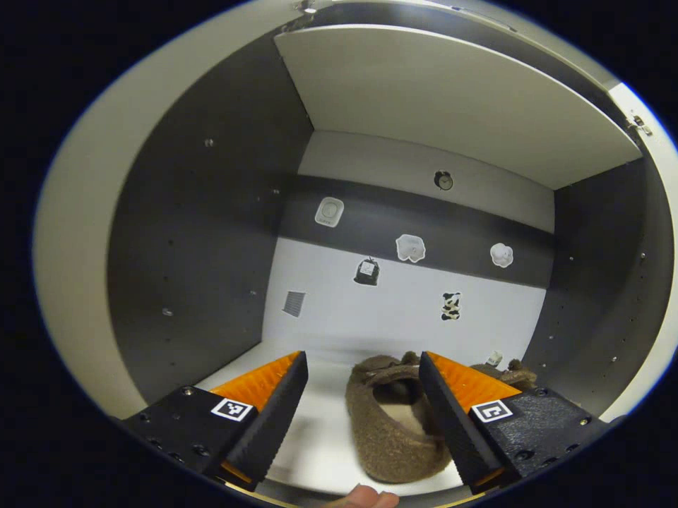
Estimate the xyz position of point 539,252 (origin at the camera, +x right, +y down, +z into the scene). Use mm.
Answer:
(347, -5, 278)

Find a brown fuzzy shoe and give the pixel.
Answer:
(394,423)

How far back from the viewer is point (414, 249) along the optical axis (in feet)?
1.036

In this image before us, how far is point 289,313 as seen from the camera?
1.146ft

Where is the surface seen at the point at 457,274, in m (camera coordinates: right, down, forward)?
(0.177, 0.035, 0.306)

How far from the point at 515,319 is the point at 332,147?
0.457 m

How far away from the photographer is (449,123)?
0.784 feet

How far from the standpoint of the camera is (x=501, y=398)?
57 millimetres

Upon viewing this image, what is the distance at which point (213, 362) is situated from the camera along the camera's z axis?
0.217 m

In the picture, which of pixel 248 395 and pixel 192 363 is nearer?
pixel 248 395

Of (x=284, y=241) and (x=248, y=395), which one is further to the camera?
(x=284, y=241)

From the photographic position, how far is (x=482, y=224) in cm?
29.9

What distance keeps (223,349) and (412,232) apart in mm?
322

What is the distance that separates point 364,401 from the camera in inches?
6.28

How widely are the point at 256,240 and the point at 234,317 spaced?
0.119m

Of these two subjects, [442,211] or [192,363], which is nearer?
[192,363]

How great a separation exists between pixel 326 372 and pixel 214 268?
0.239m

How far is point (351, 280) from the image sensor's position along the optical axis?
0.331 m
